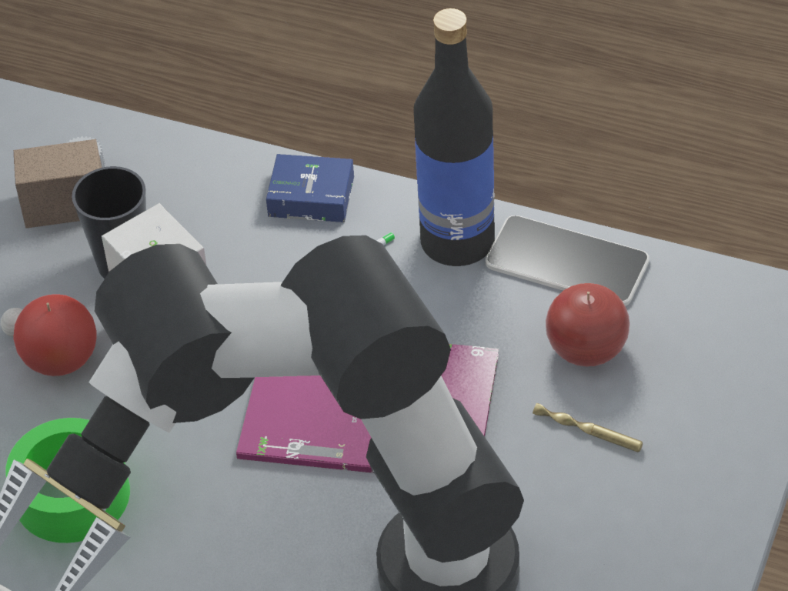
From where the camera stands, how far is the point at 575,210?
11.439ft

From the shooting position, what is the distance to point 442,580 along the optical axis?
2.092 meters

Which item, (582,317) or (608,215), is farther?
(608,215)

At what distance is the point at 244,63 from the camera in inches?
146.51

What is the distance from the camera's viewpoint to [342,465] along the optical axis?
7.297 feet

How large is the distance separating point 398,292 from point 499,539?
15.77 inches

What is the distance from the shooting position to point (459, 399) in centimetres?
226.6

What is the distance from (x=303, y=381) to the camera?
7.511 ft

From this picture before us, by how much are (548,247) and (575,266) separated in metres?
0.038

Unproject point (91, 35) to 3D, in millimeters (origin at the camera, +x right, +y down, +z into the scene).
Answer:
(-482, -415, 3780)

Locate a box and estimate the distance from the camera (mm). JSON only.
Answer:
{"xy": [310, 188], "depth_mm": 2431}

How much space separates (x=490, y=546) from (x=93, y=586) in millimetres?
363

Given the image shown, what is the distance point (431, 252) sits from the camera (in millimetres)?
2390

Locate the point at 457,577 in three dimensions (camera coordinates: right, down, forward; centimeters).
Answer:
(5.6, 24.9, 208.9)

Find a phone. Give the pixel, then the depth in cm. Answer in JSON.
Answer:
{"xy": [565, 258], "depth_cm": 238.0}

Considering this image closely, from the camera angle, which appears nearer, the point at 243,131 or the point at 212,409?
the point at 212,409

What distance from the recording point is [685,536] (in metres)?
2.164

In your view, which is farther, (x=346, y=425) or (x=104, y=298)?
(x=346, y=425)

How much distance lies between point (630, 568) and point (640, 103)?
1.586 m
